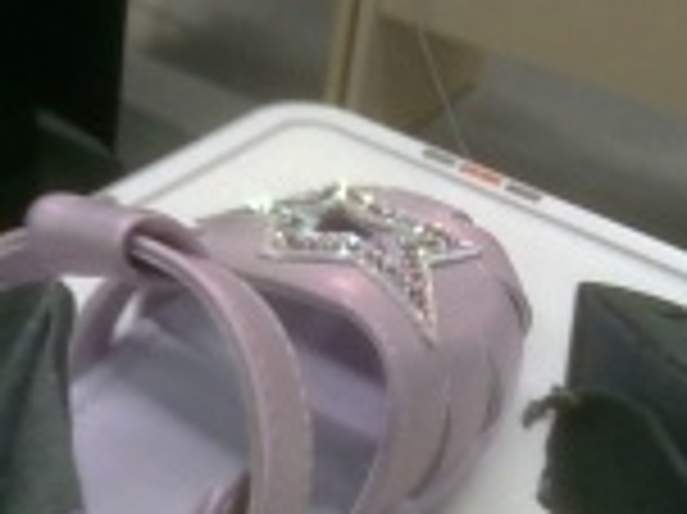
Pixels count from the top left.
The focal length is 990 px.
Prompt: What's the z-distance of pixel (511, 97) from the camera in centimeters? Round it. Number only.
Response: 218

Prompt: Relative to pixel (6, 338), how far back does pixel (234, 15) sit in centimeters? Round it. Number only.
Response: 227

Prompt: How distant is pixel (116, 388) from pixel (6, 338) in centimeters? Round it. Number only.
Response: 10

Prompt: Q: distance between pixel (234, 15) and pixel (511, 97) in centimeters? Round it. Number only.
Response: 68

